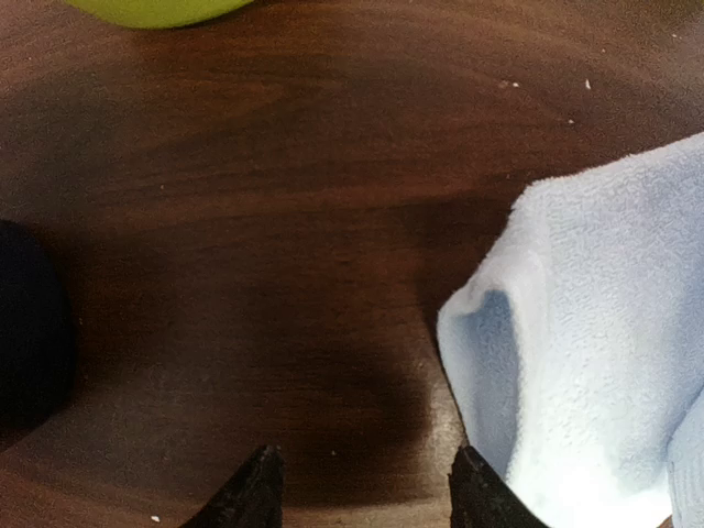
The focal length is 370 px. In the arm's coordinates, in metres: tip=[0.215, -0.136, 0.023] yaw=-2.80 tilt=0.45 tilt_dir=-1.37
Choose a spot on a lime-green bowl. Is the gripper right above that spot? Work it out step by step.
Lime-green bowl: pixel (133, 13)
Going straight down, the gripper lands at: (361, 443)
Offset right in the image ≈ -0.069 m
Offset up in the image ≈ 0.128 m
Image right, in the arm's axes = (cos(yaw), sin(yaw)) = (cos(-2.80), sin(-2.80)) = (-0.942, -0.335)
Image up, in the arm's axes = (-sin(yaw), cos(yaw)) = (0.335, -0.942)
Move = offset right × image right + offset up × image up = -0.069 × (-0.942, -0.335) + 0.128 × (0.335, -0.942) = (0.108, -0.097) m
Target = tip + move = (0.215, -0.136) + (0.108, -0.097) = (0.323, -0.233) m
Length of the move = √(0.108² + (-0.097)²) = 0.145 m
Lined up (within 0.02 m)? 0.145 ≥ 0.02, so no
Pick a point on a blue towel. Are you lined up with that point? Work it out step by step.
Blue towel: pixel (570, 338)
Going straight down, the gripper lands at: (361, 443)
Offset right in the image ≈ 0.069 m
Offset up in the image ≈ 0.034 m
Image right, in the arm's axes = (cos(yaw), sin(yaw)) = (cos(-2.80), sin(-2.80)) = (-0.942, -0.335)
Image up, in the arm's axes = (-sin(yaw), cos(yaw)) = (0.335, -0.942)
Move = offset right × image right + offset up × image up = 0.069 × (-0.942, -0.335) + 0.034 × (0.335, -0.942) = (-0.054, -0.055) m
Target = tip + move = (0.215, -0.136) + (-0.054, -0.055) = (0.161, -0.191) m
Length of the move = √((-0.054)² + (-0.055)²) = 0.077 m
Lined up (within 0.02 m)? 0.077 ≥ 0.02, so no
